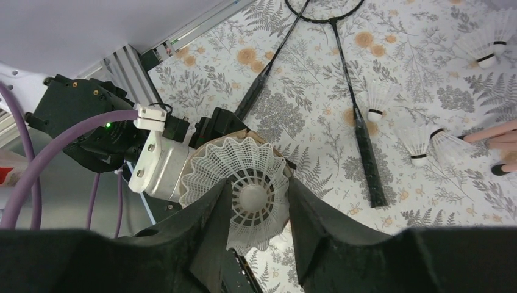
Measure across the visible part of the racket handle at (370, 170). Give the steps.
Actual span ≈ 16.7 cm
Edges: (358, 120), (379, 206)
Span in the image = √((379 - 358)² + (206 - 120)²) = 89 px
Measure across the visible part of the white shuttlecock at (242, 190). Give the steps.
Actual span ≈ 6.6 cm
Edges: (202, 151), (282, 229)
Span in the image = √((282 - 202)² + (229 - 151)²) = 112 px
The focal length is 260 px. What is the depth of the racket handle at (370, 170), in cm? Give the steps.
Distance from the camera = focal length × actual span / span in the image = 260 × 16.7 / 89 = 48.8 cm
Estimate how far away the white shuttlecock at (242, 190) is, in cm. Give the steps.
Distance from the camera = focal length × actual span / span in the image = 260 × 6.6 / 112 = 15.3 cm
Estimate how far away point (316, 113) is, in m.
0.558
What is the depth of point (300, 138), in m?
0.551
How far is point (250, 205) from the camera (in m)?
0.152
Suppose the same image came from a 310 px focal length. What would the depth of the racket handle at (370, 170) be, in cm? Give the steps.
Distance from the camera = focal length × actual span / span in the image = 310 × 16.7 / 89 = 58.2 cm
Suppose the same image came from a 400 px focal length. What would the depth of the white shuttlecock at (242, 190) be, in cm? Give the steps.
Distance from the camera = focal length × actual span / span in the image = 400 × 6.6 / 112 = 23.6 cm
